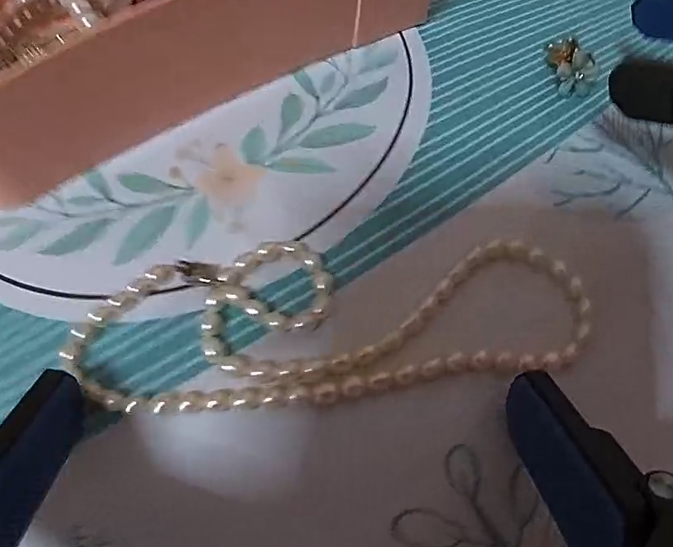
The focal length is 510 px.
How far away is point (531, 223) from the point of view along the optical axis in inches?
5.61

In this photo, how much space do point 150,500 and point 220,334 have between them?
44 mm

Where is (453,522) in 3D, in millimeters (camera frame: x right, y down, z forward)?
(28, 58, 106)

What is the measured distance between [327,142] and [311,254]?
0.04 metres

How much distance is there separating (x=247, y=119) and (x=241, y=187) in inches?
1.06

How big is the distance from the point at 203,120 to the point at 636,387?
15.4 cm

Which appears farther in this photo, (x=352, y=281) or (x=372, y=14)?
(x=372, y=14)

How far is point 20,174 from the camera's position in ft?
0.40

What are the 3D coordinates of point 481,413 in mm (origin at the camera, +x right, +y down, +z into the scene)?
(36, 34, 117)

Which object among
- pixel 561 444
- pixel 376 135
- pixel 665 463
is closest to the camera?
pixel 561 444

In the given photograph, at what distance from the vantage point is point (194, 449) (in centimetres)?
10.9

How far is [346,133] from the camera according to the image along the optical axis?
15.1 cm

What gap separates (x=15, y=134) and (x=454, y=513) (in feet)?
0.48

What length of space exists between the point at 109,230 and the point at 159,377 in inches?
1.79

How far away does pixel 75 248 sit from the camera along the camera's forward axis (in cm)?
12.8

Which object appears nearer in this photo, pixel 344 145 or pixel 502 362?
pixel 502 362

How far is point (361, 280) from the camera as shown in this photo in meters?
0.13

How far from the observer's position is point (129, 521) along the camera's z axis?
0.10 m

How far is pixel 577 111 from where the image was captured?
0.546 feet

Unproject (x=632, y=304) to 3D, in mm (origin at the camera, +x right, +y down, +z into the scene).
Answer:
(89, 11, 133)

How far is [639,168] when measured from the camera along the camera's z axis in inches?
6.19

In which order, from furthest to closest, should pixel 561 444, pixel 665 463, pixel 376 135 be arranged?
pixel 376 135 > pixel 665 463 > pixel 561 444

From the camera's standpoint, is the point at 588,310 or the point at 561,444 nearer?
the point at 561,444
